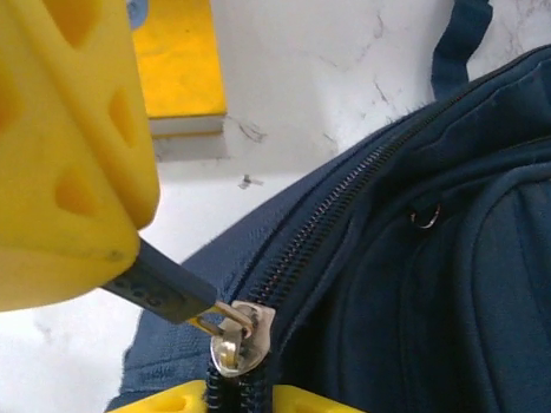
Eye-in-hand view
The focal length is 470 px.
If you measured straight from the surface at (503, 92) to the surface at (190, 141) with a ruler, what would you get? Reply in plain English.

Close to 12.1 centimeters.

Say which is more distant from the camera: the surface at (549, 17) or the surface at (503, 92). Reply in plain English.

It would be the surface at (549, 17).

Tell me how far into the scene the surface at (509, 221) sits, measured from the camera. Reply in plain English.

Close to 13.7 centimeters.

